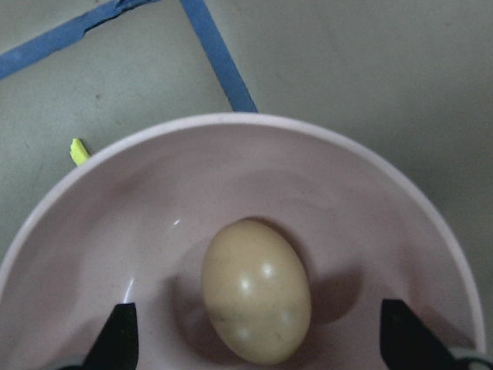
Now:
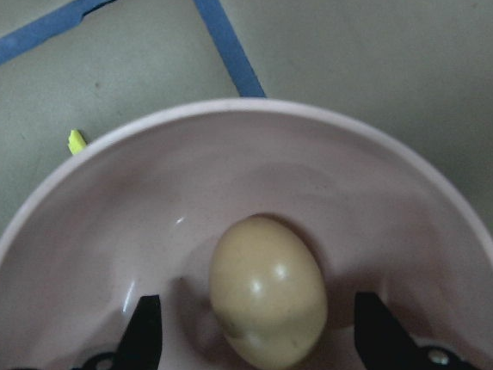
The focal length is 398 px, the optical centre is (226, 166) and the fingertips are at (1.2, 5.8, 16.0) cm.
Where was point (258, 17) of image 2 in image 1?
[248, 34]
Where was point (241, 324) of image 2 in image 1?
[229, 319]
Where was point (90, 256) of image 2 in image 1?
[92, 256]
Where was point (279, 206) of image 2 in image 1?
[267, 209]
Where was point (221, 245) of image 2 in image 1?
[213, 246]
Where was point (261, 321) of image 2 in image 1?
[247, 316]
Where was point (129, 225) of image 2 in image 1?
[128, 226]
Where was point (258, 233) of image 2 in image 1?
[246, 235]
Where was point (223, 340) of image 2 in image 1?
[215, 334]
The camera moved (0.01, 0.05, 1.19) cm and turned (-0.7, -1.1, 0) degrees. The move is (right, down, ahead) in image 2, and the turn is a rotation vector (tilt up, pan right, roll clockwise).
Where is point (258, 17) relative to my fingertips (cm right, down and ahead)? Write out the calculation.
Same point in image 1: (248, 34)
Lens distortion: small
Without the rotation = (248, 34) rotated by (0.7, 1.1, 0) degrees = (256, 28)
Shift in y = 28 - 17 = 11 px
Pixels from centre = 28 - 166 = -138 px
Depth = (focal length * move down - pixels from centre * move ahead) / shift = (398 * 0.05 - (-138) * 1.19) / 11 = (19.9 - (-164.22)) / 11 = 184.12 / 11 = 16.7 cm
Right of the camera = (x - centre x) * depth / focal length = (258 - 226) * 16.7 / 398 = 1.3 cm
Down from the camera = (y - centre y) * depth / focal length = (17 - 166) * 16.7 / 398 = -6.3 cm
From the fingertips = (right, down, depth) - fingertips = (1.3, -6.3, 16.7) - (1.2, 5.8, 16.0) = (0.1, -12.1, 0.7) cm
Would closing now pinch that exact spot? no
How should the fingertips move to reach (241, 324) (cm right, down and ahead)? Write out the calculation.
Same point in image 1: (229, 319)
Lens distortion: small
Without the rotation = (229, 319) rotated by (0.7, 1.1, 0) degrees = (237, 313)
Shift in y = 313 - 324 = -11 px
Pixels from centre = 313 - 166 = 147 px
Depth = (focal length * move down - pixels from centre * move ahead) / shift = (398 * 0.05 - 147 * 1.19) / (-11) = (19.9 - 174.93) / (-11) = -155.03 / (-11) = 14.1 cm
Right of the camera = (x - centre x) * depth / focal length = (241 - 226) * 14.1 / 398 = 0.5 cm
Down from the camera = (y - centre y) * depth / focal length = (324 - 166) * 14.1 / 398 = 5.6 cm
From the fingertips = (right, down, depth) - fingertips = (0.5, 5.6, 14.1) - (1.2, 5.8, 16.0) = (-0.7, -0.2, -1.9) cm
Would closing now pinch that exact spot? yes
